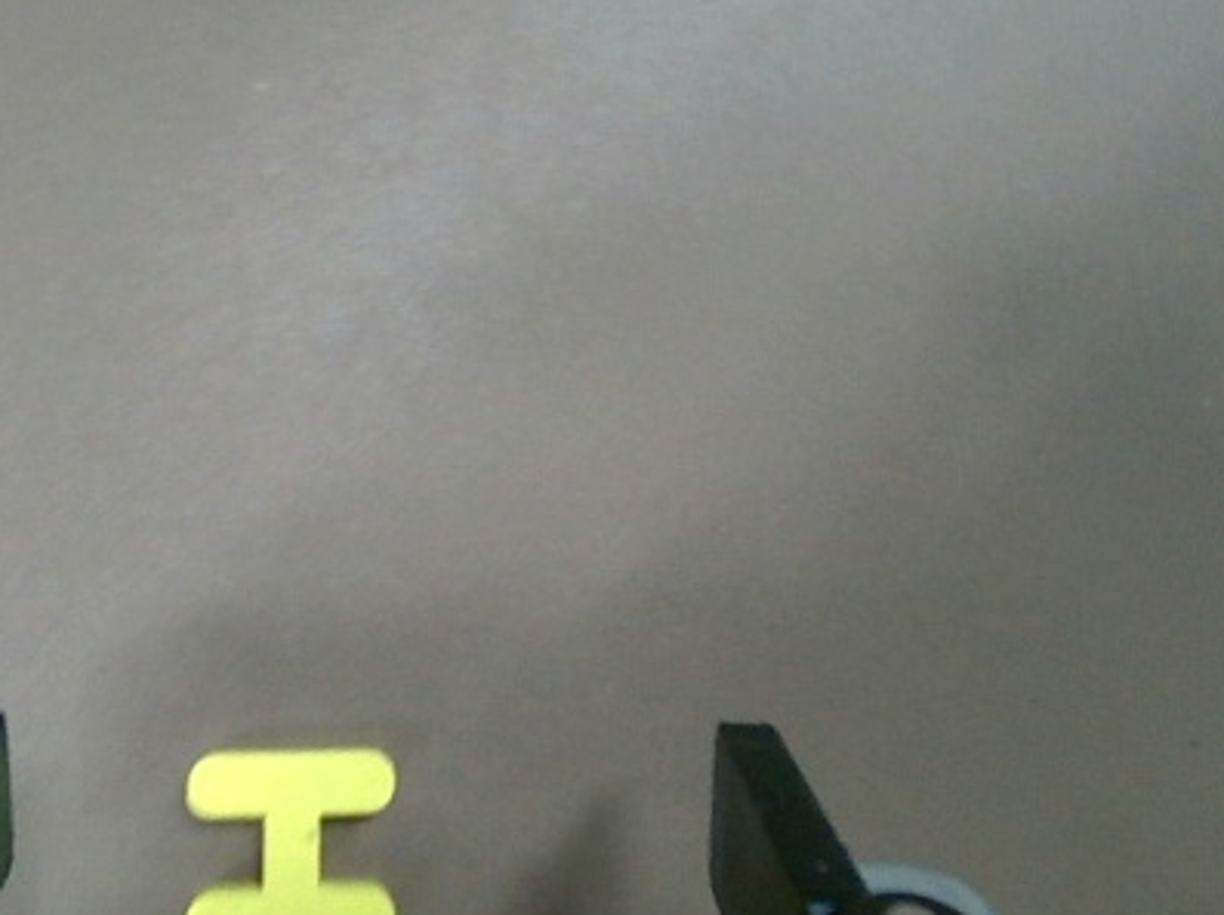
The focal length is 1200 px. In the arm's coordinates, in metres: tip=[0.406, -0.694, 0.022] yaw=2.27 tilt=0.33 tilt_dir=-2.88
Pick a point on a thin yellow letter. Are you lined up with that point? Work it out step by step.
Thin yellow letter: pixel (294, 854)
Where the gripper would land: (352, 760)
Offset right in the image ≈ -0.009 m
Offset up in the image ≈ -0.014 m
Image right, in the arm's axes = (cos(yaw), sin(yaw)) = (cos(2.27), sin(2.27)) = (-0.644, 0.765)
Image up, in the arm's axes = (-sin(yaw), cos(yaw)) = (-0.765, -0.644)
Move = offset right × image right + offset up × image up = -0.009 × (-0.644, 0.765) + (-0.014) × (-0.765, -0.644) = (0.017, 0.002) m
Goal = tip + move = (0.406, -0.694) + (0.017, 0.002) = (0.423, -0.692) m
Length of the move = √(0.017² + 0.002²) = 0.017 m
Lined up (within 0.02 m)? 0.017 < 0.02, so yes
